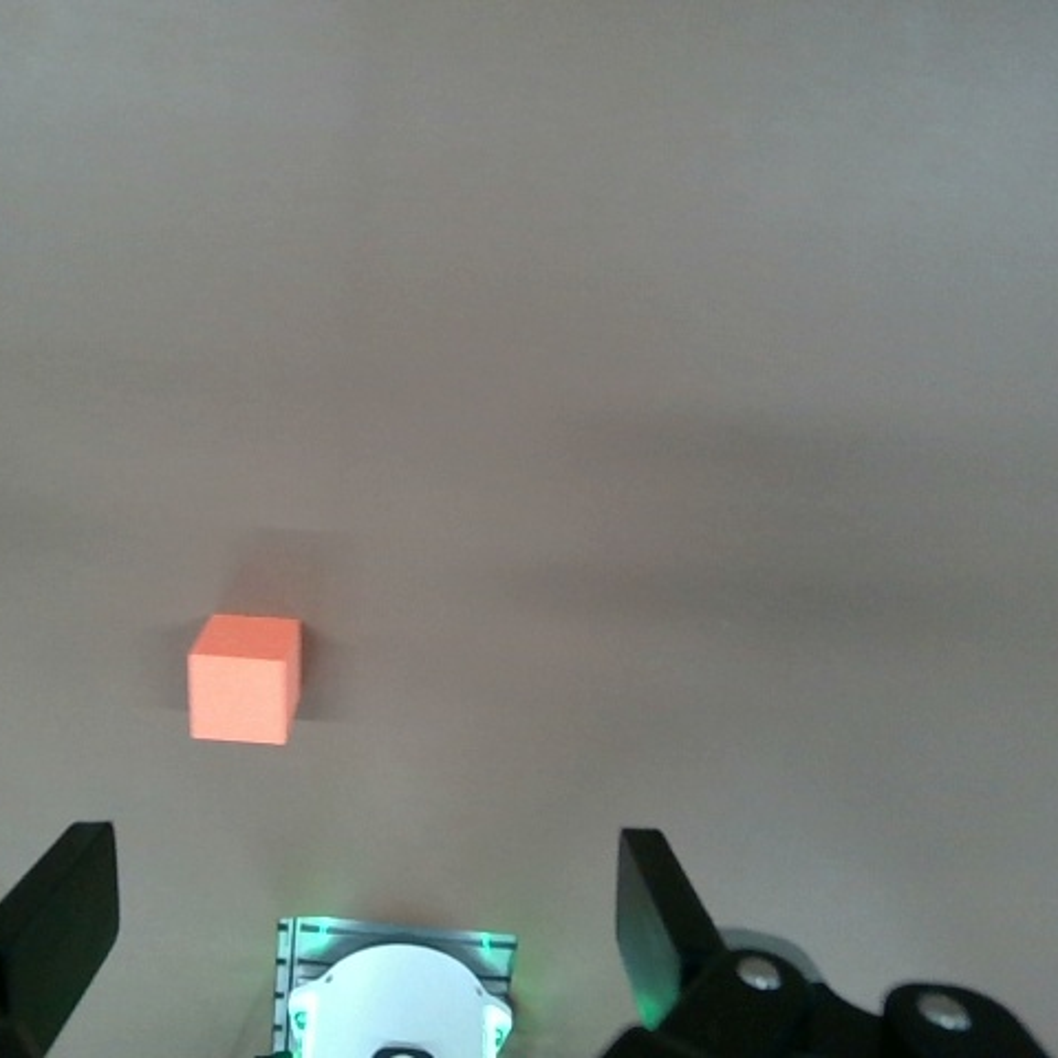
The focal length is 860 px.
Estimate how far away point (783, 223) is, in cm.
49.1
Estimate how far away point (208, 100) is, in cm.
47.0
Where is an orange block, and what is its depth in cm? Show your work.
Pixel: (245, 660)
Opposite edges: (240, 742), (246, 619)
Size in the image = sqrt((246 - 240)^2 + (742 - 619)^2) = 123 px
True size: about 8.1 cm
Distance from the camera = focal length * true size / size in the image = 860 * 8.1 / 123 = 56.6 cm
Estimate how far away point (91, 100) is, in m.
0.470
